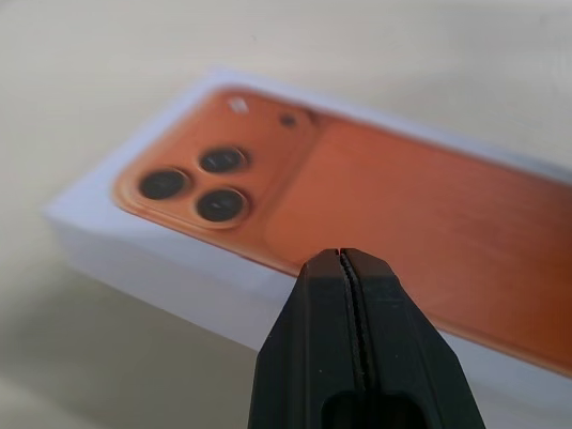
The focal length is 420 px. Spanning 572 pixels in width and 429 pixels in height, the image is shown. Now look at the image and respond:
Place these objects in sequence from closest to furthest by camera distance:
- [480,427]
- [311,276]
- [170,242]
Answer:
1. [480,427]
2. [311,276]
3. [170,242]

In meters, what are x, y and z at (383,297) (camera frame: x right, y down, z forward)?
(0.017, 0.014, 0.071)

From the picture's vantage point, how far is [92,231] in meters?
0.12

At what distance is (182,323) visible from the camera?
0.13 meters

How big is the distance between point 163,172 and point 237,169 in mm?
22

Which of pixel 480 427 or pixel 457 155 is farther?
pixel 457 155

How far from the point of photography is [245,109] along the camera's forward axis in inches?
5.77

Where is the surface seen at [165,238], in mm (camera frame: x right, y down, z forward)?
(-32, 6, 112)

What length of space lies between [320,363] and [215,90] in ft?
0.41

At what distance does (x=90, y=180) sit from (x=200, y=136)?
0.04 meters

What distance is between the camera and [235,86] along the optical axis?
0.16 m

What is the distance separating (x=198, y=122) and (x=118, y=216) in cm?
4.4

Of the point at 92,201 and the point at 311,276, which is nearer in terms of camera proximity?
the point at 311,276

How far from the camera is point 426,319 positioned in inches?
2.71

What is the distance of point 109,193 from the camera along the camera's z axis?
0.12 m

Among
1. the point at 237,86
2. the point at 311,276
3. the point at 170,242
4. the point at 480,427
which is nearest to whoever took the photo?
the point at 480,427

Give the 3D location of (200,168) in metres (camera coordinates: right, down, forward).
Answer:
(-0.025, -0.014, 0.127)

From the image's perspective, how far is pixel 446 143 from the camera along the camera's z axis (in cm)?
14.3

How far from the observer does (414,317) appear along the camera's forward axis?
0.07m

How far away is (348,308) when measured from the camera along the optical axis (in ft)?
0.23

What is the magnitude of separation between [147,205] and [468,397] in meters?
0.09

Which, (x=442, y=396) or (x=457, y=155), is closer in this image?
(x=442, y=396)

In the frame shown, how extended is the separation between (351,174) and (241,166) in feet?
0.11
